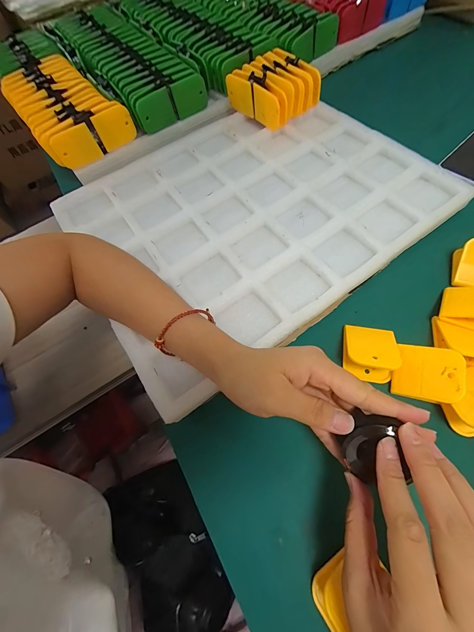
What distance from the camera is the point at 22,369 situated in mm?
433

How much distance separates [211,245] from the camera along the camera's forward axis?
1.049 ft

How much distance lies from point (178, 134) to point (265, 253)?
281 millimetres

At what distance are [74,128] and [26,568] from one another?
1.508 feet

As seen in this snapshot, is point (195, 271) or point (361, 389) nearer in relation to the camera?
point (361, 389)

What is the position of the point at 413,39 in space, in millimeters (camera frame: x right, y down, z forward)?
(361, -562, 512)

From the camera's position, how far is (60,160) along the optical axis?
15.70 inches

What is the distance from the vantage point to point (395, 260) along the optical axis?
0.308m

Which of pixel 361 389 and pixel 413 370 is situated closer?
pixel 361 389

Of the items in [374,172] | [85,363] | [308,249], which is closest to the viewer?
[308,249]

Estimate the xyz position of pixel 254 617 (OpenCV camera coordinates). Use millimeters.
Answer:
(15, 226, 205)

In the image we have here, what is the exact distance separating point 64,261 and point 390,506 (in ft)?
0.980

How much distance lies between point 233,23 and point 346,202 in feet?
1.387

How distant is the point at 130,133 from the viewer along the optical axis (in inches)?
17.02

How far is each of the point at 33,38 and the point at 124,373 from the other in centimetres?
62.5

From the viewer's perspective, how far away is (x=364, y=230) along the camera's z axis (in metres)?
0.302

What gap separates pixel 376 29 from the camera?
1.625ft

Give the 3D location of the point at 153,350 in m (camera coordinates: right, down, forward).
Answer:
(-0.081, 0.034, 0.276)

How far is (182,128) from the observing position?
0.438 metres

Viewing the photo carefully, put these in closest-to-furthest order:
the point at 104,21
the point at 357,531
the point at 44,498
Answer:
1. the point at 357,531
2. the point at 44,498
3. the point at 104,21

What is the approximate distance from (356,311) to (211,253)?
0.178 meters

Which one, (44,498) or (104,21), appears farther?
(104,21)

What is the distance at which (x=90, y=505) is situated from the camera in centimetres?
30.0
